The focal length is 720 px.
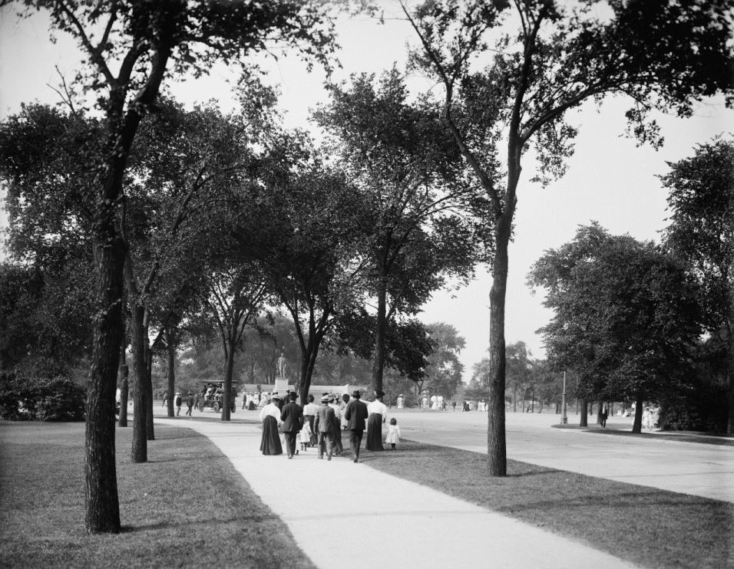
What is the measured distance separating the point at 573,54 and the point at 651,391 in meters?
22.0

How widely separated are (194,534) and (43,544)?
166cm

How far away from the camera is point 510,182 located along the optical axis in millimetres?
15547

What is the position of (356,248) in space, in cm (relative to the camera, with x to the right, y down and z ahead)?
(-35, -124, 2455)

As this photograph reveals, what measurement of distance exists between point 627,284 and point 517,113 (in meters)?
21.3

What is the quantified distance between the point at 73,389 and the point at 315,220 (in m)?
20.3

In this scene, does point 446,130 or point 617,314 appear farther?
point 617,314

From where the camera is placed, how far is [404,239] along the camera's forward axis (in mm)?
24578

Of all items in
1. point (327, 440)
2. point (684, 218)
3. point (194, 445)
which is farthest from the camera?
point (684, 218)

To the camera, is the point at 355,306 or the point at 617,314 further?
the point at 617,314

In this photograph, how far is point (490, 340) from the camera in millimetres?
15383

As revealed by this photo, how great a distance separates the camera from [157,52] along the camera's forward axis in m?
9.29

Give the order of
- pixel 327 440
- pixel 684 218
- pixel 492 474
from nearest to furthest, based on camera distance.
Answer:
pixel 492 474 < pixel 327 440 < pixel 684 218

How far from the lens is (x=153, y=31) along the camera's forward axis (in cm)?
907

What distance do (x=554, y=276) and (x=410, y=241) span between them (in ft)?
90.9

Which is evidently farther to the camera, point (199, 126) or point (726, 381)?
point (726, 381)

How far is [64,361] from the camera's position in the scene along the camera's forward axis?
1645 inches

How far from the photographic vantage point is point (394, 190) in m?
23.4

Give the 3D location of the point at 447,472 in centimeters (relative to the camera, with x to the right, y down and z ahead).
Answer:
(170, 398, 1521)

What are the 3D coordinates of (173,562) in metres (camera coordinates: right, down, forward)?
(-1.94, 2.80, 7.24)

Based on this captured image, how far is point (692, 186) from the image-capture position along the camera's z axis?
101 ft

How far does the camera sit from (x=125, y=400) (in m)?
32.1

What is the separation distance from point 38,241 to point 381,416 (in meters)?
13.6
